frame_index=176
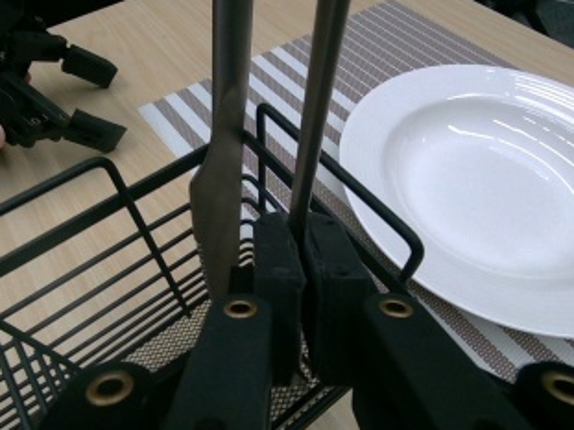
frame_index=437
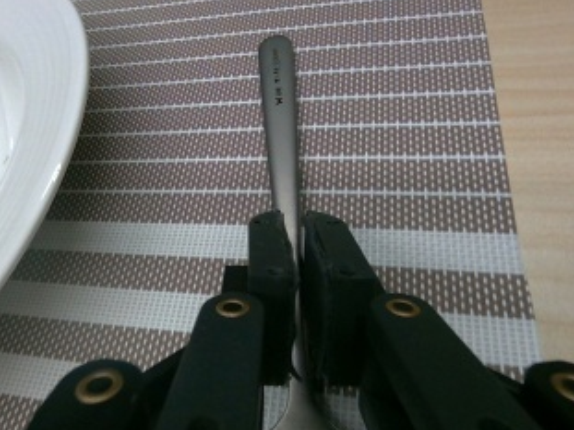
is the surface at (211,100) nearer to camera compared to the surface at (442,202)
no
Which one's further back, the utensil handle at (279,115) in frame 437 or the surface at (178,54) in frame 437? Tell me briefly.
The surface at (178,54) in frame 437 is the farther one.
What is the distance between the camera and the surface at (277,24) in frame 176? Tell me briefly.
Its depth is about 40.7 cm.
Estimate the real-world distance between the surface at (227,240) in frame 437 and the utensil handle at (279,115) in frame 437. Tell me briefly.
It comes to 4.7 cm.
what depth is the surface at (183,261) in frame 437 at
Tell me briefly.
The camera is 12.2 cm from the surface at (183,261) in frame 437.
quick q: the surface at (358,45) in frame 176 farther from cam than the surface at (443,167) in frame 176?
yes
